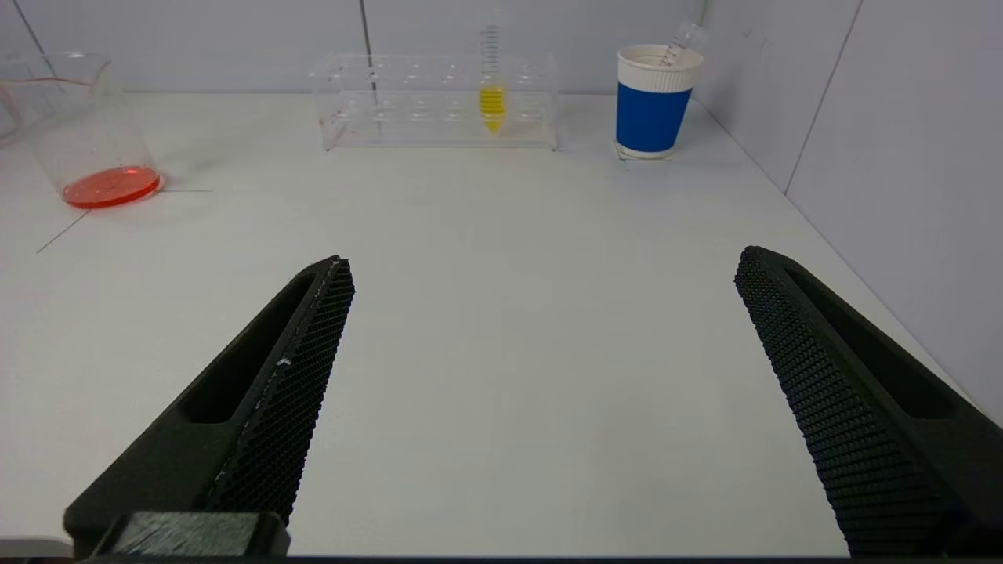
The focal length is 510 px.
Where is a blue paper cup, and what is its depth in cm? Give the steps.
Position in the image: (656, 87)
Edges: (657, 157), (660, 44)
Size in pixels = sqrt((660 - 657)^2 + (157 - 44)^2) = 113 px
Physical size ≈ 10.8 cm
Distance = focal length * physical size / size in pixels = 510 * 10.8 / 113 = 48.7 cm
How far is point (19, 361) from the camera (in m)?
0.29
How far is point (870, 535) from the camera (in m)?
0.08
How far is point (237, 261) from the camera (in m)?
0.36
